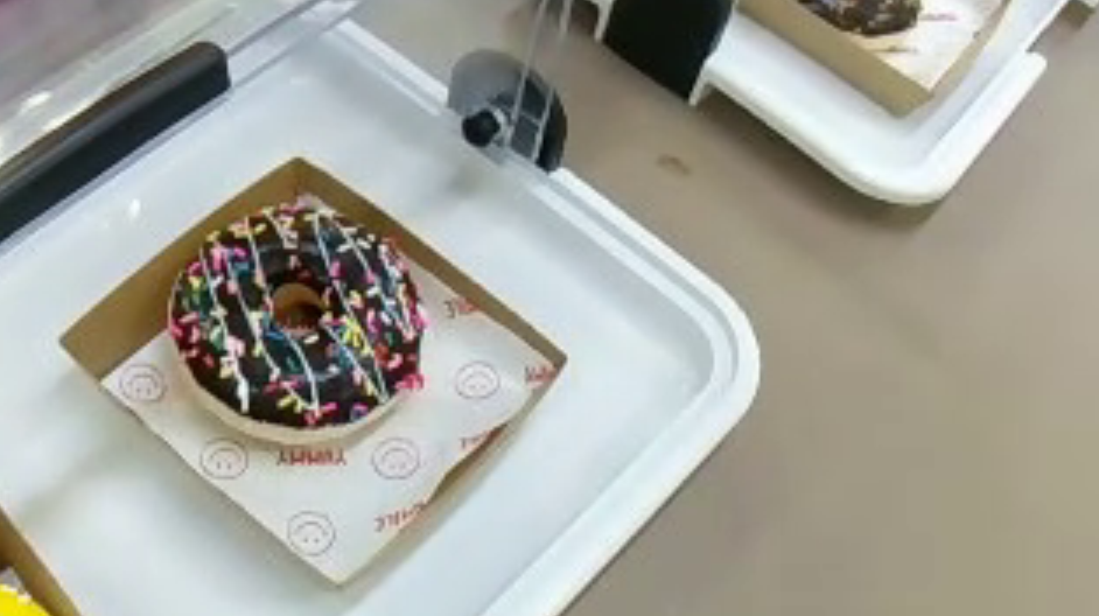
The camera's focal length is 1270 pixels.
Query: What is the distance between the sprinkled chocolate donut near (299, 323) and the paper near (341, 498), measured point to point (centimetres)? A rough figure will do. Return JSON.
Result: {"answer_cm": 7}
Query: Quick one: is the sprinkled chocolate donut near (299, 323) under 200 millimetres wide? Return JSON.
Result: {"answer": true}
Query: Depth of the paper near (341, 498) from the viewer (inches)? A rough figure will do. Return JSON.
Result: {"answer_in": 18}
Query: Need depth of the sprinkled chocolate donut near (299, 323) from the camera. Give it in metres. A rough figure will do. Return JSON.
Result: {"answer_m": 0.47}
